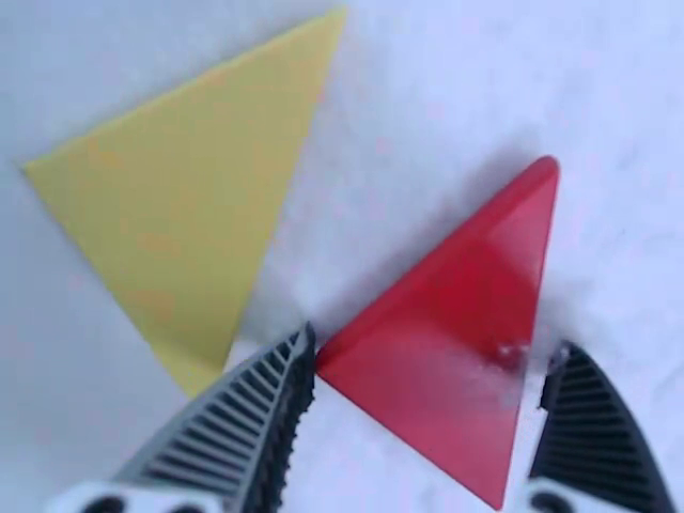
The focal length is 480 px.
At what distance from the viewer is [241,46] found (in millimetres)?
88

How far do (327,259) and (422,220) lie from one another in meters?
0.022

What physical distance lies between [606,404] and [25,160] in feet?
0.412

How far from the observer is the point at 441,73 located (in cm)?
8.8

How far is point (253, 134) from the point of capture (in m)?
0.095

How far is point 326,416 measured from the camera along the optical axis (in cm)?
12.8

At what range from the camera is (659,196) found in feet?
0.321

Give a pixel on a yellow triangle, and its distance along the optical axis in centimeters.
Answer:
[183,203], 10.2 centimeters

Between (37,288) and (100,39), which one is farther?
(37,288)

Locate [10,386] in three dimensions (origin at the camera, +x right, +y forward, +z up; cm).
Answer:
(-8.5, 12.3, -3.3)

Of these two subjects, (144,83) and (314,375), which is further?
(314,375)

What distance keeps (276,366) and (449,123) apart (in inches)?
2.41

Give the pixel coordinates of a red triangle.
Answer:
(449,343)

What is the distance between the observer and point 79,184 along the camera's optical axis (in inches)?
3.97

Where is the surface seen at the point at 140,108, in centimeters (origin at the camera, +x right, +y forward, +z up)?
(-3.9, 9.3, 2.9)

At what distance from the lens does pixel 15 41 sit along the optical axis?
8.8cm

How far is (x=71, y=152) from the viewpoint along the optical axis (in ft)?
0.320

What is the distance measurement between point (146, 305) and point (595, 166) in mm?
102

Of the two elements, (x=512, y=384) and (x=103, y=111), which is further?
(x=512, y=384)
